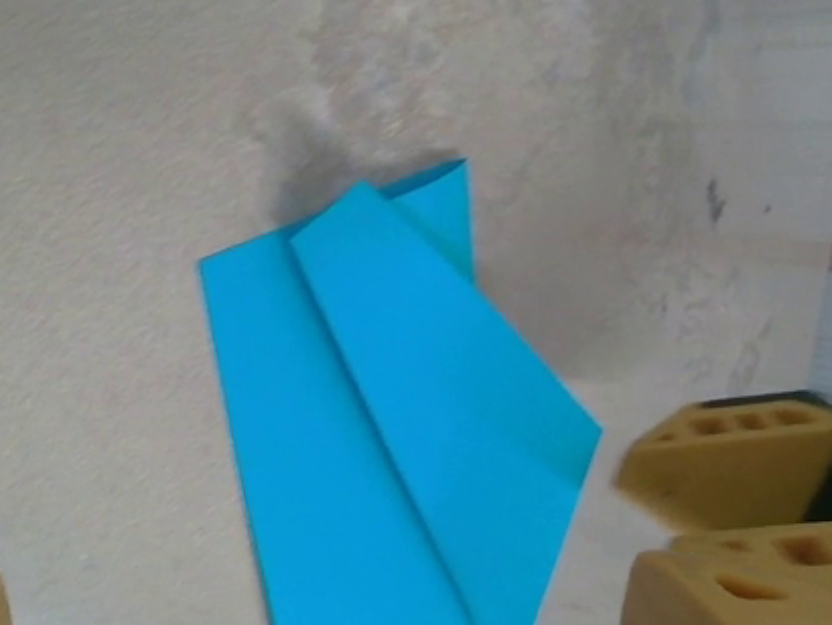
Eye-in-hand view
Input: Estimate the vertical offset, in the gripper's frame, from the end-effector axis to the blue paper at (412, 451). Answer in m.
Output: The up/down move of the end effector in its own frame that lines it up with the blue paper at (412, 451) is 0.046 m down.
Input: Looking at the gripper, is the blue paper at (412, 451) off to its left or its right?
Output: To reach the blue paper at (412, 451), the hand has to go right.
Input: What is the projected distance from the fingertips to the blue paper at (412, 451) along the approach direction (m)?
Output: Along where the gripper points, the separation between its tips and the blue paper at (412, 451) is 0.089 m.
